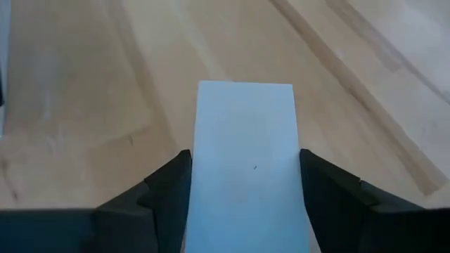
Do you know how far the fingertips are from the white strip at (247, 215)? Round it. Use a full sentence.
The gap between the jaw tips and the white strip at (247, 215) is about 3 centimeters.
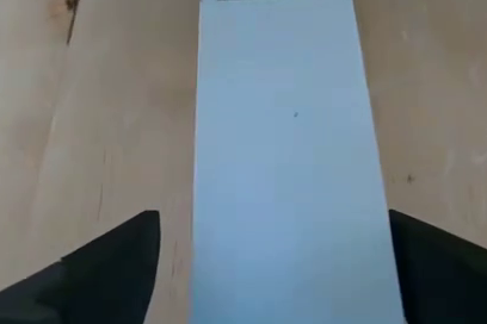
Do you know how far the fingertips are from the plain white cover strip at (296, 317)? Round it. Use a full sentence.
The gap between the jaw tips and the plain white cover strip at (296, 317) is about 3 centimeters.
